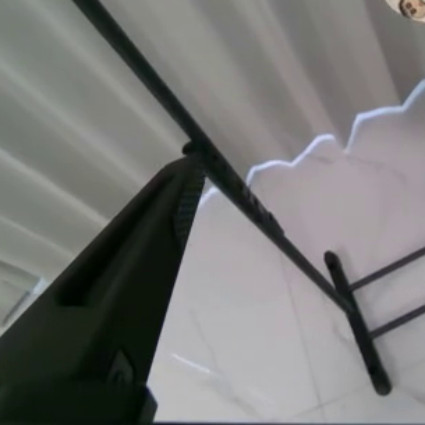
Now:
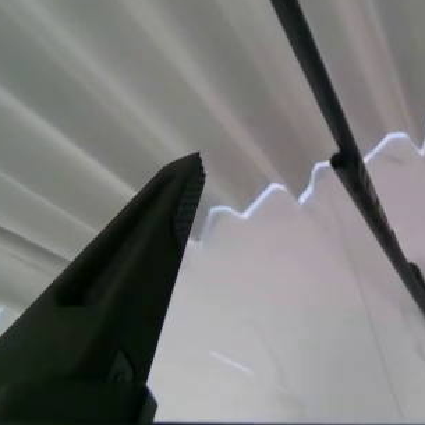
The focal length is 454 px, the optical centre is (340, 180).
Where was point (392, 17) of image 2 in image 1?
[300, 29]
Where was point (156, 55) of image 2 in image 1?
[82, 71]
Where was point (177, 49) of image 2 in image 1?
[101, 65]
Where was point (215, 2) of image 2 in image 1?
[132, 21]
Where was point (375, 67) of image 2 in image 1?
[292, 74]
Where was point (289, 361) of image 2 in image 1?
[221, 348]
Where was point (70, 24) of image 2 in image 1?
out of view
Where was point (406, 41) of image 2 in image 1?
[317, 49]
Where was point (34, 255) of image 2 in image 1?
out of view
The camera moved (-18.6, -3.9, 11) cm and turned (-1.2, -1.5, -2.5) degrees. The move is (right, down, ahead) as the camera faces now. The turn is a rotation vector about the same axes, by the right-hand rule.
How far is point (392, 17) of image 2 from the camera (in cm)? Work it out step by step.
In image 1: (300, 29)
Lens distortion: small
Corrected for the turn = (300, 29) rotated by (1.2, 1.5, 2.5) degrees = (319, 17)
Parallax in x = 319 - 392 = -73 px
Pixels from centre = 319 - 340 = -21 px
Depth = (focal length * move right - pixels from centre * move ahead) / parallax = (454 * (-18.6) - (-21) * 11) / (-73) = (-8444.4 - (-231)) / (-73) = -8213.4 / (-73) = 112.5 cm
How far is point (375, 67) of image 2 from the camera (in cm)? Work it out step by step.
In image 1: (292, 74)
Lens distortion: small
Corrected for the turn = (292, 74) rotated by (1.2, 1.5, 2.5) degrees = (309, 62)
Parallax in x = 309 - 375 = -66 px
Pixels from centre = 309 - 340 = -31 px
Depth = (focal length * move right - pixels from centre * move ahead) / parallax = (454 * (-18.6) - (-31) * 11) / (-66) = (-8444.4 - (-341)) / (-66) = -8103.4 / (-66) = 122.8 cm
